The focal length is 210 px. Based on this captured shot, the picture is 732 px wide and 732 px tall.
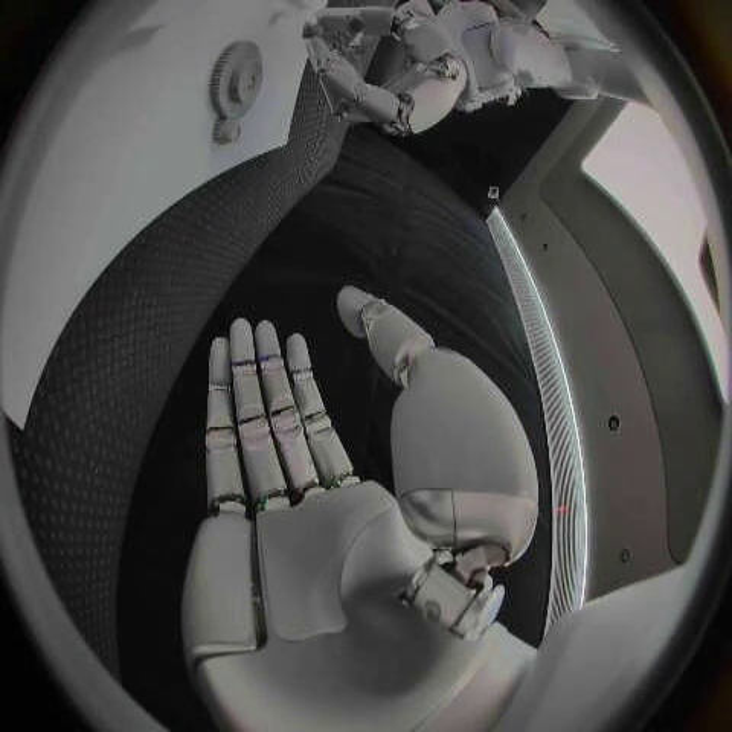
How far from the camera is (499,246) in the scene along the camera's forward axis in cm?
195.7

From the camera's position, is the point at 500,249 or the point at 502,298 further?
the point at 500,249

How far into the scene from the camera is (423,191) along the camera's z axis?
5.328ft

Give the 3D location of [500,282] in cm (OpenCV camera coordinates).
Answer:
(126.0, -59.0, 157.5)

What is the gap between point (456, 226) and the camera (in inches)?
63.30

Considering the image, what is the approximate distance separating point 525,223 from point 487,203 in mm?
684

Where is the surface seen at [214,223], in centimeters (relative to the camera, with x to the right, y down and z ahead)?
(-16.7, -12.6, 17.4)

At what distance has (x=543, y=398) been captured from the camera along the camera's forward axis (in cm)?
113.8

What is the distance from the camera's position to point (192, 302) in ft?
0.62

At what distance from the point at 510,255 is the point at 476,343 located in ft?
4.99

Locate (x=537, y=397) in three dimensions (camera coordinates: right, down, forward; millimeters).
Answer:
(1244, 193, 1146)

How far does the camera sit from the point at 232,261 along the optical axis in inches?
9.88

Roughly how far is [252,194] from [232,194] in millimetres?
51

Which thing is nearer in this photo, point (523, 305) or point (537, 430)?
point (537, 430)

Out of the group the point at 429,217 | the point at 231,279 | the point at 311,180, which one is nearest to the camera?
the point at 231,279

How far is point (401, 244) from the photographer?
3.529ft

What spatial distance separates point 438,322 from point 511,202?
7.552ft

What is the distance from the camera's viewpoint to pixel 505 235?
1.90 meters

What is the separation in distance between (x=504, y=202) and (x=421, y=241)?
1989mm

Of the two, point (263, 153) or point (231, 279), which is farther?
point (231, 279)

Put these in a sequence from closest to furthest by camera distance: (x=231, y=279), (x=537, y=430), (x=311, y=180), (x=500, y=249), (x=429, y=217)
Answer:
1. (x=231, y=279)
2. (x=311, y=180)
3. (x=537, y=430)
4. (x=429, y=217)
5. (x=500, y=249)

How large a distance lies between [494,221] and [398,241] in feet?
6.67

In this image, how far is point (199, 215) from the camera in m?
0.14
